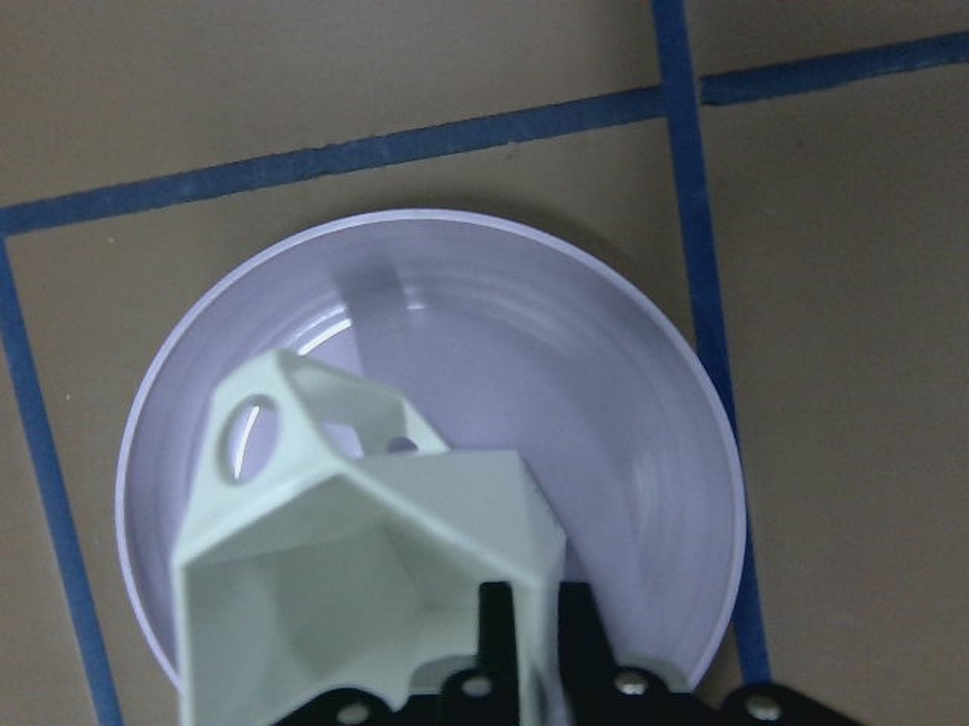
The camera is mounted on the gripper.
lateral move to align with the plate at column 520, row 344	Left 0.2 centimetres
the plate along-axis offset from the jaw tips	7.6 centimetres
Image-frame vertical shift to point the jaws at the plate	Up
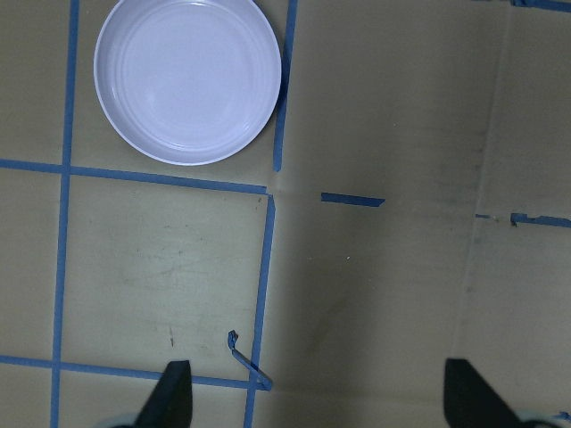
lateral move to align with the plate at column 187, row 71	Left 12.4 centimetres
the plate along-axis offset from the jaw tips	31.8 centimetres
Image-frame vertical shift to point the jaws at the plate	Up
